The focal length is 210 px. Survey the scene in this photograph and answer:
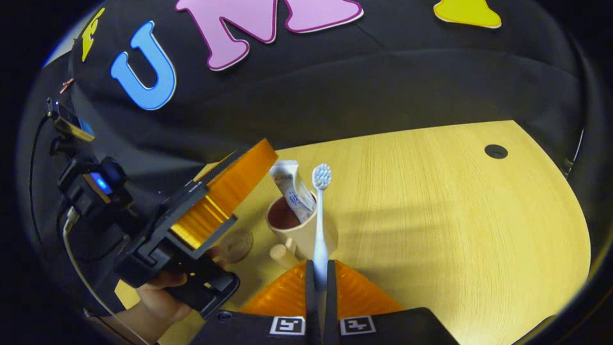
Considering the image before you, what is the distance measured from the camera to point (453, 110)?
37.9cm

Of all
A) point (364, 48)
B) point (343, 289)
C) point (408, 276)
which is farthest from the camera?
point (364, 48)

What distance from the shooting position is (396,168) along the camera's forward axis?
0.361 m

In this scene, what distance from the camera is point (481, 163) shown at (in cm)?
27.0

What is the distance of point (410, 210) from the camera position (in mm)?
274

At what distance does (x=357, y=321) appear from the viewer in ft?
0.202

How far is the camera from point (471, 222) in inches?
8.13

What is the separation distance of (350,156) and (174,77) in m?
0.536

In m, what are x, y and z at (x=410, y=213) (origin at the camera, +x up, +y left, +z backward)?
(-0.069, -0.152, -0.270)

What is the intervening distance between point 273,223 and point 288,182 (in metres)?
0.070

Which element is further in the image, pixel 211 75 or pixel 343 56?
pixel 211 75

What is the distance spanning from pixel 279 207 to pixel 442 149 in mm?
339

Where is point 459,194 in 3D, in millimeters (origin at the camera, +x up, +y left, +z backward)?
(-40, -235, -251)

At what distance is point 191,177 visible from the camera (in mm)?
855

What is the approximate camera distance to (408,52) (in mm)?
309

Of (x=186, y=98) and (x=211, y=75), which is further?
(x=186, y=98)

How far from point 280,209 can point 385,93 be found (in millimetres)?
356

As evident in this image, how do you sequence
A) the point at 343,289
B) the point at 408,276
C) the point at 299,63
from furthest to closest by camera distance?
1. the point at 299,63
2. the point at 408,276
3. the point at 343,289

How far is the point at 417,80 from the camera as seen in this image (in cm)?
35.2

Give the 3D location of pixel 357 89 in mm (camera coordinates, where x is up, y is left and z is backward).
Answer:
(209, -111, -412)

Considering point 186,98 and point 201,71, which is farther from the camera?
point 186,98

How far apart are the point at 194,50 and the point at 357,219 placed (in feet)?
1.805

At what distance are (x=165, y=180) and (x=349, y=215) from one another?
89.4cm
